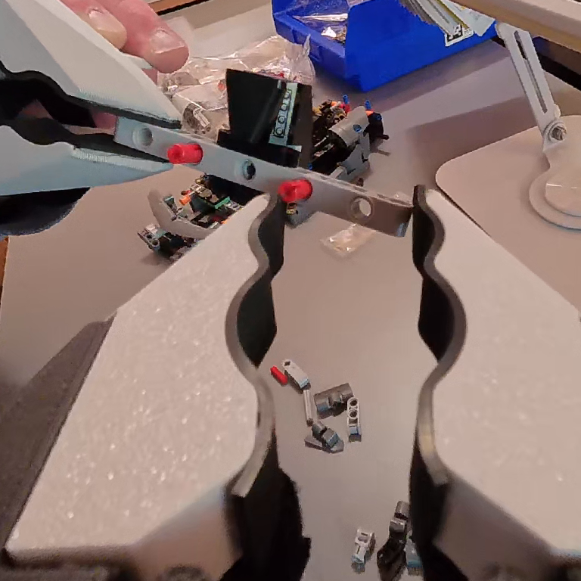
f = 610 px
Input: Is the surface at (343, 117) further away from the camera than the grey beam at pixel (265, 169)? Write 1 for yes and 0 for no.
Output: 1
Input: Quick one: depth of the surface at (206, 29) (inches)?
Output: 66.5
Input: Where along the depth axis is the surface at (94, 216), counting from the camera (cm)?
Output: 62.3
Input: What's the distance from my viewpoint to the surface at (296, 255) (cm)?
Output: 50.4
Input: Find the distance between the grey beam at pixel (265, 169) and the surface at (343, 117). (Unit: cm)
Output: 45.1
